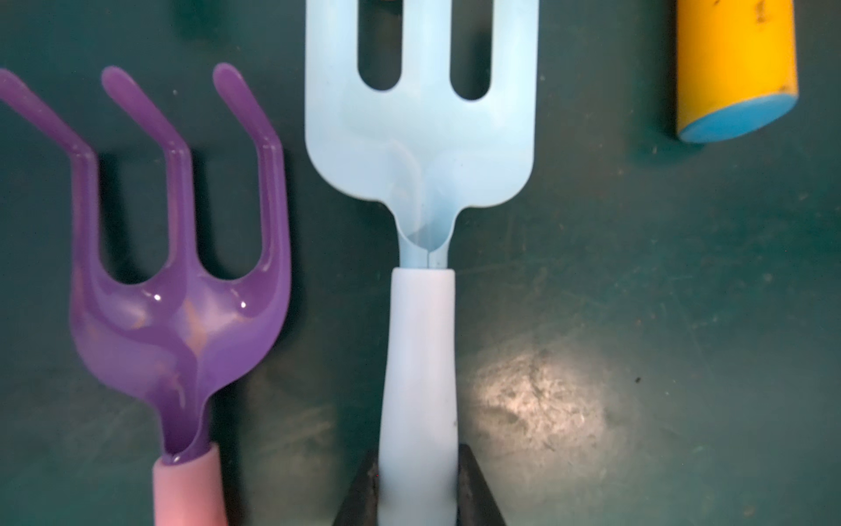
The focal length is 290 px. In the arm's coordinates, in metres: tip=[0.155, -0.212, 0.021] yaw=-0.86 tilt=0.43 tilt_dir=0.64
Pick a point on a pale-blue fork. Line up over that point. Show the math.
Pale-blue fork: pixel (420, 159)
Going straight down, the gripper lands at: (416, 440)
Error right in the picture ≈ 0.001 m
Error up in the picture ≈ 0.084 m
Picture right, in the arm's axes = (cos(yaw), sin(yaw)) = (cos(-0.86), sin(-0.86)) = (0.652, -0.758)
Picture up, in the arm's axes = (-sin(yaw), cos(yaw)) = (0.758, 0.652)
Move = error right * picture right + error up * picture up = 0.001 * (0.652, -0.758) + 0.084 * (0.758, 0.652) = (0.064, 0.054) m
New position = tip + move = (0.155, -0.212) + (0.064, 0.054) = (0.219, -0.158) m
Distance to move = sqrt(0.064^2 + 0.054^2) = 0.084 m
Lined up to begin with (within 0.02 m)? 0.084 >= 0.02, so no
